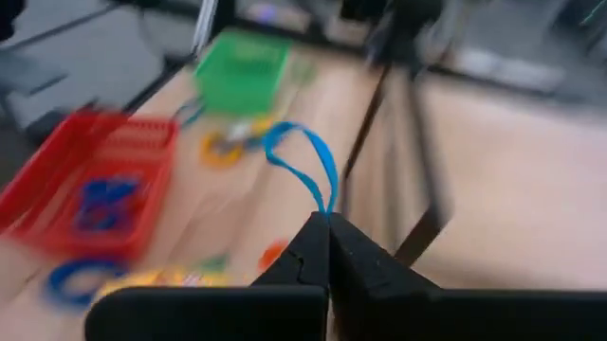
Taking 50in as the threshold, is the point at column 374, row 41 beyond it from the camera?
no

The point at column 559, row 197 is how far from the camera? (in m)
about 0.20m

